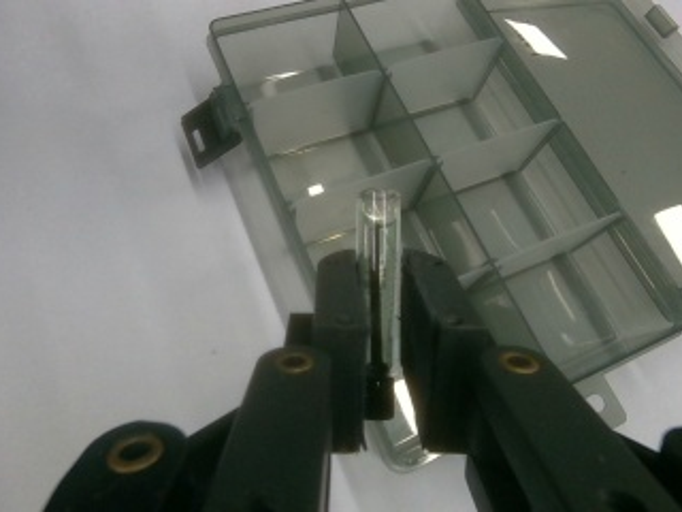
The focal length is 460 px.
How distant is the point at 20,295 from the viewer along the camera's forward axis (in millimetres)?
189

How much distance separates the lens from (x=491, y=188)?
0.235m

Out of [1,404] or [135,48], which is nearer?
[1,404]

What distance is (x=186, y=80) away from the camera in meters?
0.237

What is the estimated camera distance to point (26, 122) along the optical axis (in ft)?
0.713

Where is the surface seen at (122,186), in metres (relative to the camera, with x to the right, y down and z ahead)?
(-0.101, -0.032, 0.212)

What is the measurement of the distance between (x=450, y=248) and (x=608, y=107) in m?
0.148

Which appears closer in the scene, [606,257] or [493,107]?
[606,257]

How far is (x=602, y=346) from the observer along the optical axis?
8.30 inches

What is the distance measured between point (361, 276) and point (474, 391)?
3.0 centimetres

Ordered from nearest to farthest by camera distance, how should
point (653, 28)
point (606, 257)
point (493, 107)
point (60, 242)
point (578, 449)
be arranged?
point (578, 449)
point (60, 242)
point (606, 257)
point (493, 107)
point (653, 28)

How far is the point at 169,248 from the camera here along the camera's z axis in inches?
8.04

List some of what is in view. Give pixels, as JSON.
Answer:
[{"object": "small clear tube", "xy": [380, 229]}]

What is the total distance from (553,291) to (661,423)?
72mm

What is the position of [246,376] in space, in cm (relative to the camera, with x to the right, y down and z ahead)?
(-3.9, 4.9, 18.9)

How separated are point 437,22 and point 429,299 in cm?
22.5

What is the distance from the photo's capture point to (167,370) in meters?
0.186

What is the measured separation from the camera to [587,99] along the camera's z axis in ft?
0.872
